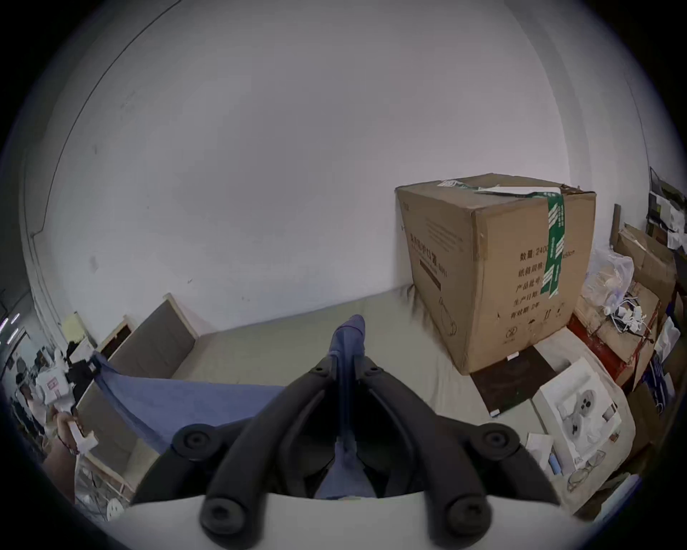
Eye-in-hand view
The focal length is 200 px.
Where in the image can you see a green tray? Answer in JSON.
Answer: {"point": null}
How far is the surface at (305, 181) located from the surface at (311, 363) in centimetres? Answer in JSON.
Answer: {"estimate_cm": 77.4}
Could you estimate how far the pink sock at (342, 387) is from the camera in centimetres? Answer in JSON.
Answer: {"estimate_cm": null}
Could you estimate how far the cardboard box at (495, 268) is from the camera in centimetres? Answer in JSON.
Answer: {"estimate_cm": 34.9}
